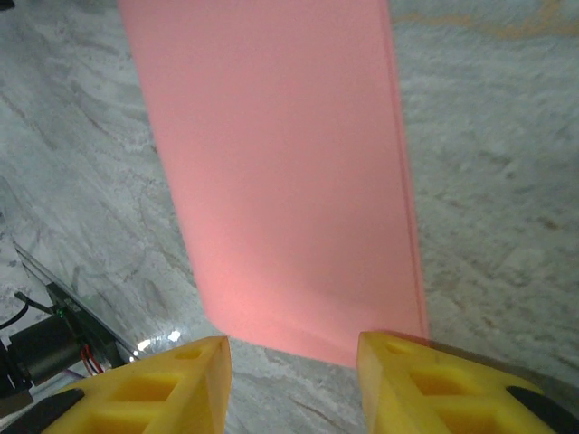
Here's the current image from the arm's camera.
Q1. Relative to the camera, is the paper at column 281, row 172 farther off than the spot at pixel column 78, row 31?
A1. No.

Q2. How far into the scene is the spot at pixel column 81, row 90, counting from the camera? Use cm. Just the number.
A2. 17.6

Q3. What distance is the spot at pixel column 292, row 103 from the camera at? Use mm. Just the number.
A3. 91

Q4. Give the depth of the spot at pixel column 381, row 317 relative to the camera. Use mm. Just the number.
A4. 97

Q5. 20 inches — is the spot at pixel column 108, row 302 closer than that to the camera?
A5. Yes.

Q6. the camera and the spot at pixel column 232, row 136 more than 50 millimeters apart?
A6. Yes.

